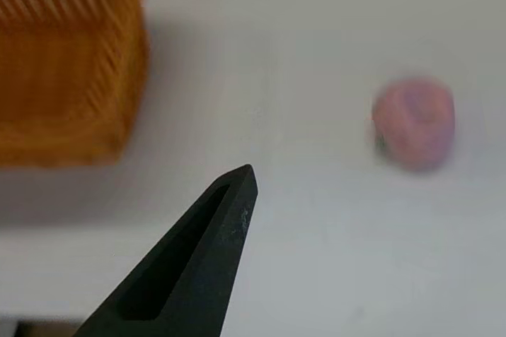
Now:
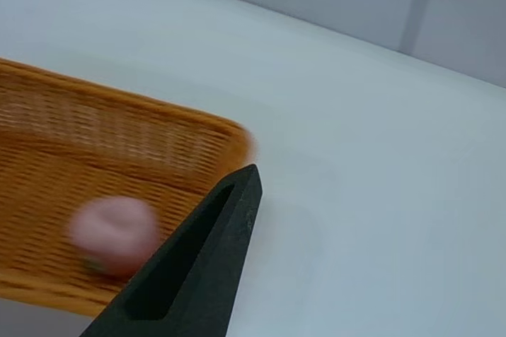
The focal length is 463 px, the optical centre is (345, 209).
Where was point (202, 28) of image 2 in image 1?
out of view
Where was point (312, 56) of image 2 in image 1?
out of view
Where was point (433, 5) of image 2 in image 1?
out of view
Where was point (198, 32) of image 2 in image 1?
out of view
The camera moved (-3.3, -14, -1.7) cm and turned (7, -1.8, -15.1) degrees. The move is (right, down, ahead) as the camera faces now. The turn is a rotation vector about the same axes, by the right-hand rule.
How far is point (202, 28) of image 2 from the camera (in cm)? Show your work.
Same point in image 1: out of view, so can't triangulate
Estimated depth: about 70.4 cm
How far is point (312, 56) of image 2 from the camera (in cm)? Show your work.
Same point in image 1: out of view, so can't triangulate
Estimated depth: about 72.0 cm
